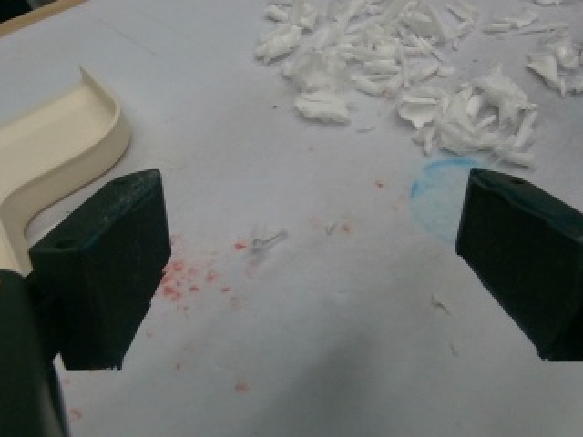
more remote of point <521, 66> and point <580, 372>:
Point <521, 66>
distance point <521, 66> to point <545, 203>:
18.0 cm
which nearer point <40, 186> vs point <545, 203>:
Point <545, 203>
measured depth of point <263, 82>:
24.6 cm
